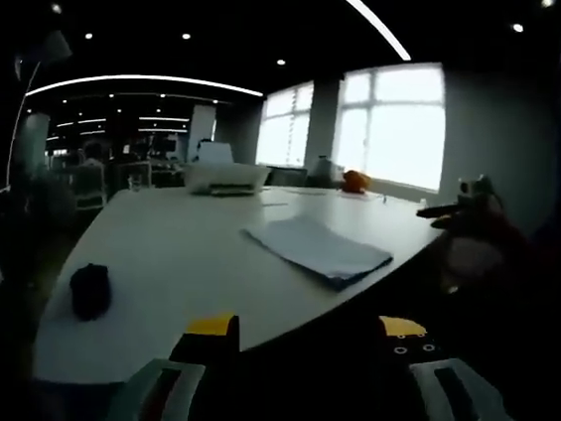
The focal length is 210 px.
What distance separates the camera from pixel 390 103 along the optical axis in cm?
230.0

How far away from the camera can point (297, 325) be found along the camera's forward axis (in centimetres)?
19.5

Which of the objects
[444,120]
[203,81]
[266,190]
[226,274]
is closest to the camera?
[226,274]

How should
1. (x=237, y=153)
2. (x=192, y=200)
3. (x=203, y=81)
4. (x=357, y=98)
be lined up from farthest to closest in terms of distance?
(x=237, y=153), (x=203, y=81), (x=357, y=98), (x=192, y=200)

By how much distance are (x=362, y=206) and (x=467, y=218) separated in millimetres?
783

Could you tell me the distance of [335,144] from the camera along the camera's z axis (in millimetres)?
3080

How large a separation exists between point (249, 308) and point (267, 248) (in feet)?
0.607

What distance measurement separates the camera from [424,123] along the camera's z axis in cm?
195.5

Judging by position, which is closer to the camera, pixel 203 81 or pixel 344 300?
pixel 344 300

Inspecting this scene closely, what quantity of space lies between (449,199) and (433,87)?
56.53 inches

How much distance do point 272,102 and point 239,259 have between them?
190.76 inches

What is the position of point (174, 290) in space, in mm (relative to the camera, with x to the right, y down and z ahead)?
(-136, 97, 225)

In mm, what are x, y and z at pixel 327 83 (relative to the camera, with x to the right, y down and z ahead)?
(754, -2221, 3110)

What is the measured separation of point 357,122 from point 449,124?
4.497 feet

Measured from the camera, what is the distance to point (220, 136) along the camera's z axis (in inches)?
241.90

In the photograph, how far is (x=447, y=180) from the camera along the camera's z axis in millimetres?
1782

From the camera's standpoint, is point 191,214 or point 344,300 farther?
point 191,214

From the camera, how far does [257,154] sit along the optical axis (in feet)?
16.050

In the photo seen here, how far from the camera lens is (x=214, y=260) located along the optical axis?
1.063ft

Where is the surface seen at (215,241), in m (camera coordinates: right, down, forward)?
(-0.130, 0.061, 0.404)

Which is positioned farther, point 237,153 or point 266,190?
point 237,153

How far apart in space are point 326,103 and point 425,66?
1788mm

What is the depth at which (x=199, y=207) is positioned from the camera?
2.229 ft
